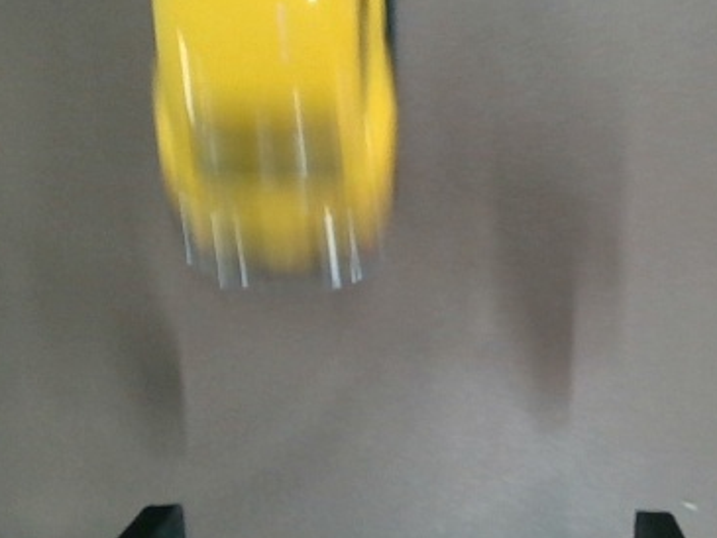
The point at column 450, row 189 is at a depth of 17.0 cm.
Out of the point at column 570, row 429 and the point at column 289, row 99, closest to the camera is the point at column 289, row 99.
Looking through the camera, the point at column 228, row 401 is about 18.1 cm away.
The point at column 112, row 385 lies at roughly 18.1 cm from the camera.
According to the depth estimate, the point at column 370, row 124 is 13.5 cm from the camera.
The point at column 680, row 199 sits 16.9 cm from the camera.
